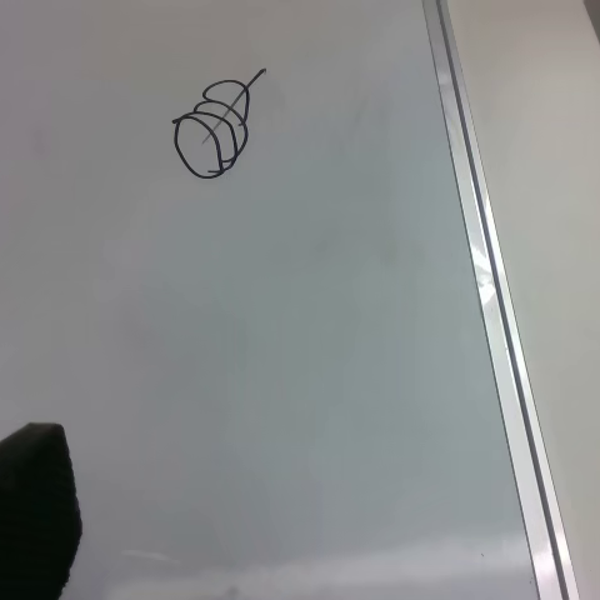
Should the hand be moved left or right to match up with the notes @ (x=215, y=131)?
Left
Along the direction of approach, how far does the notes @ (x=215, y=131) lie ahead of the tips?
0.381 m
